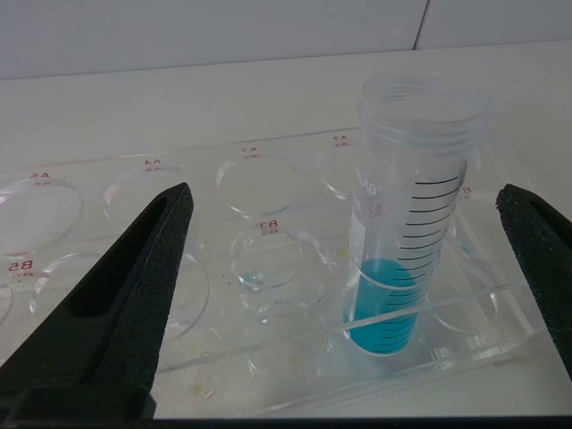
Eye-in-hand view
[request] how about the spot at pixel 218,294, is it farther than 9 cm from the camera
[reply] Yes
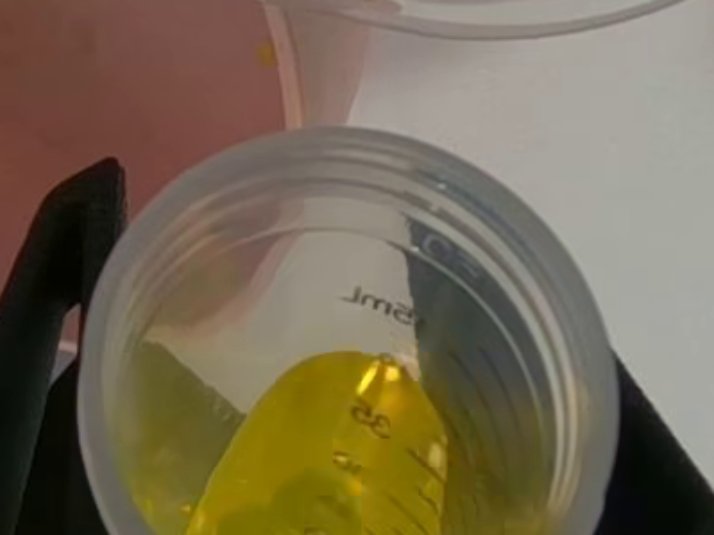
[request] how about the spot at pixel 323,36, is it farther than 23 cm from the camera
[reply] No
